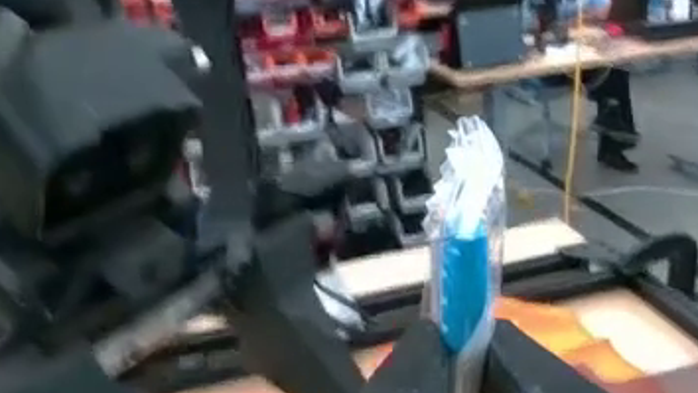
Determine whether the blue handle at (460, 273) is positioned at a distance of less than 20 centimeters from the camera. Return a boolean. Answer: true
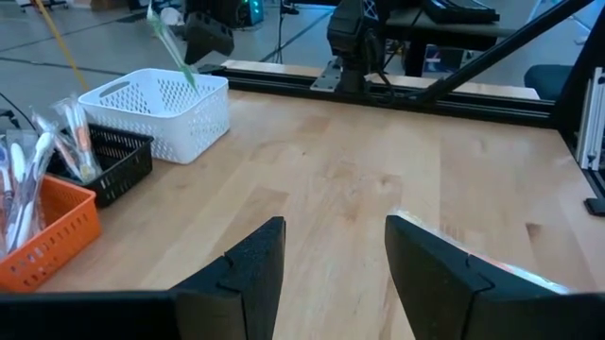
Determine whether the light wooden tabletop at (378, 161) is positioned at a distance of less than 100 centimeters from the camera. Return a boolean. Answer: true
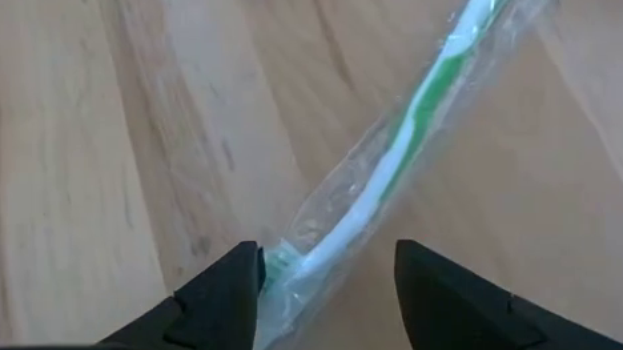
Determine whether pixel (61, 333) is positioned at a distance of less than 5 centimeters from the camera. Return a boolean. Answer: false
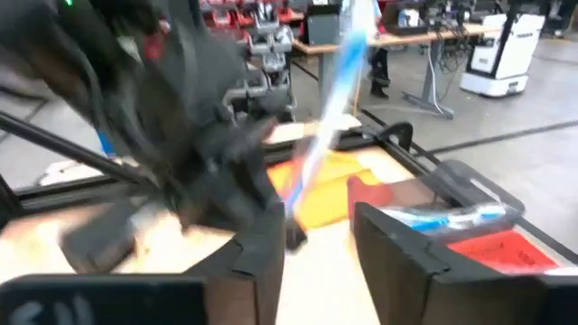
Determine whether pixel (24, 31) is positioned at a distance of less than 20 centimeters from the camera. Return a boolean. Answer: true
